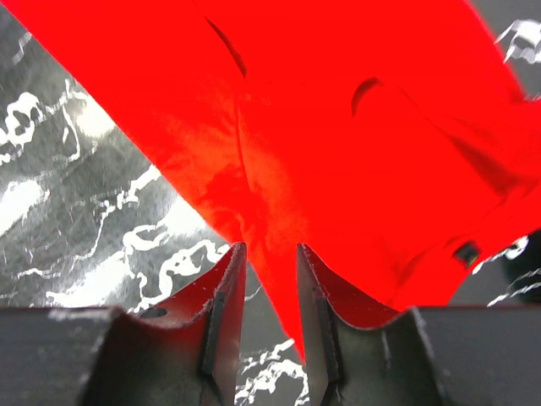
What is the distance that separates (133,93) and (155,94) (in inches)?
0.66

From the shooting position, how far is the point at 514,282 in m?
0.263

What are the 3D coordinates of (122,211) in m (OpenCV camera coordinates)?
(-0.126, 0.004, 0.274)

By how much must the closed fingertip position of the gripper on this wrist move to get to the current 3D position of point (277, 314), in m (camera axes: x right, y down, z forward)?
(0.005, 0.075, 0.141)

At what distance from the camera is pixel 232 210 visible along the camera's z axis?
257mm

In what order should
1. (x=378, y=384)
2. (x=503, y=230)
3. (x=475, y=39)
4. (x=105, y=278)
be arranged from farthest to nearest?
(x=105, y=278) → (x=503, y=230) → (x=475, y=39) → (x=378, y=384)

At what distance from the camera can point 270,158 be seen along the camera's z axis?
0.240 m

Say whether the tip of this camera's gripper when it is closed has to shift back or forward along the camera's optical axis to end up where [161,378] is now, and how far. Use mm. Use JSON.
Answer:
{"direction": "back", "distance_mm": 102}

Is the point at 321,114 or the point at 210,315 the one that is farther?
the point at 321,114

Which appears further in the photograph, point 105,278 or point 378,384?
point 105,278

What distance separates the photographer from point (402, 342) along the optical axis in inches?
1.41

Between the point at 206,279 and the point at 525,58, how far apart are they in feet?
0.808

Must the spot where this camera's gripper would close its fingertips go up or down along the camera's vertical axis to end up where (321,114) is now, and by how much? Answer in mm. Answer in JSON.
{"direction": "up", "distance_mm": 83}

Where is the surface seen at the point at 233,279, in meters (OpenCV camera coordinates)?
(-0.012, 0.022, 0.102)

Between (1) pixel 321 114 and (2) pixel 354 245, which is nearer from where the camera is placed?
(1) pixel 321 114

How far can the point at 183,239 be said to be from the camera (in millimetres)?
277

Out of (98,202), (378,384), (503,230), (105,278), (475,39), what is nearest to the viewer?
(378,384)

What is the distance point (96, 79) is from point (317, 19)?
161mm

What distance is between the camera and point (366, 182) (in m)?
0.243

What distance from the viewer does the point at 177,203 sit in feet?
0.876

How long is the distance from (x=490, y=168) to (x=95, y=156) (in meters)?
0.292

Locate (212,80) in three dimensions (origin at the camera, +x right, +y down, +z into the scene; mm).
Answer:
(-43, -88, 230)

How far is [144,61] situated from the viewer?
230 millimetres

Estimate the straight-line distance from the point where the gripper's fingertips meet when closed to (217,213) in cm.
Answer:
11.8

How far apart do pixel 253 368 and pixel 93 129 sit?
0.252 m

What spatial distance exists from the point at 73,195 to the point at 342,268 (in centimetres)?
22.9

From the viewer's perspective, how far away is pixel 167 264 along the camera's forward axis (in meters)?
0.286
